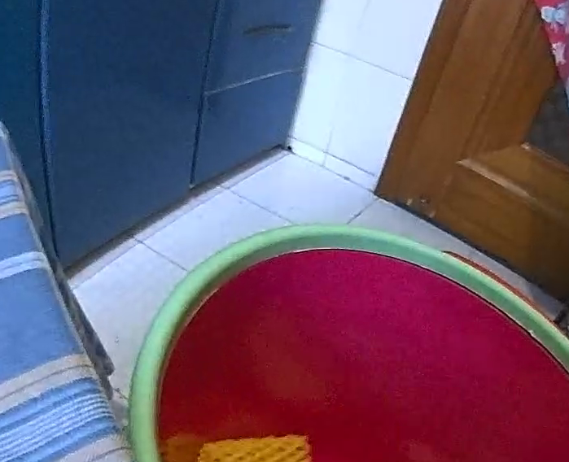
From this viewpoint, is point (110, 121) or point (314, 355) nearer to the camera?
point (314, 355)

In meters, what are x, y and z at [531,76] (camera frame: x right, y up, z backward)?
(0.520, 0.373, -0.983)

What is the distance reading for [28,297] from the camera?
0.190 meters

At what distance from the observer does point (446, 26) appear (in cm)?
104.2

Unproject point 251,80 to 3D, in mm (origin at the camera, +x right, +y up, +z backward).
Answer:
(-80, 357, -1147)

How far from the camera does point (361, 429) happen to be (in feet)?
1.156

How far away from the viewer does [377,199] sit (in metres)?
1.346

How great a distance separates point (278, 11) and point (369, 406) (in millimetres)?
986

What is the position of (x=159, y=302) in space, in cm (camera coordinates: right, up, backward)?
(-23.7, -12.9, -93.1)

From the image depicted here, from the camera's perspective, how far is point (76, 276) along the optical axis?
0.946m

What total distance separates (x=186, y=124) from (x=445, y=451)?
871mm

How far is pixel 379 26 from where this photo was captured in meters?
1.166

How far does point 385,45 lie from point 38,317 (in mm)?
1166

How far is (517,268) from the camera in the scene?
1.184 m

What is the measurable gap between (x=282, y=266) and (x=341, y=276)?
40mm

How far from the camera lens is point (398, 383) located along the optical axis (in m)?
0.326

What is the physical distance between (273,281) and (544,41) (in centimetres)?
97.0

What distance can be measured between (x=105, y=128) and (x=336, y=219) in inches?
24.36

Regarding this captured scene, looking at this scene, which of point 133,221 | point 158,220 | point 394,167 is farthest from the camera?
point 394,167

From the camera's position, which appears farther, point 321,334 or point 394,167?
point 394,167

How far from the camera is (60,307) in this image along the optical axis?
0.626ft

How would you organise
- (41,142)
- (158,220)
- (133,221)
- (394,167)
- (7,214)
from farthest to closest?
(394,167)
(158,220)
(133,221)
(41,142)
(7,214)
